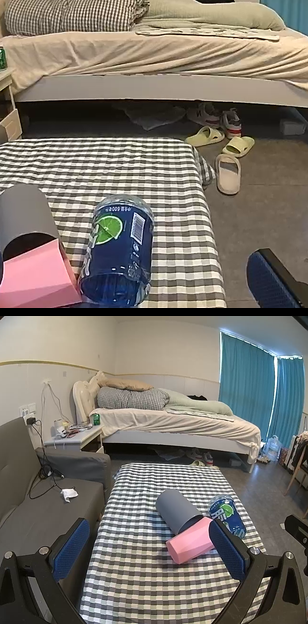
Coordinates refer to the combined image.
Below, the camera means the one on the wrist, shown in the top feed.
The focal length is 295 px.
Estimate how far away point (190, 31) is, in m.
1.48
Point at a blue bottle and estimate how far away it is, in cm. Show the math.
Pixel: (121, 252)
Edge pixels: (88, 245), (151, 257)
Size in the image = √((151 - 88)² + (257 - 245)²) = 64 px
Real size ≈ 6.2 cm
Depth = focal length × real size / size in the image = 295 × 6.2 / 64 = 28.6 cm
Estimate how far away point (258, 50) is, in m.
1.29
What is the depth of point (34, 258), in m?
0.26
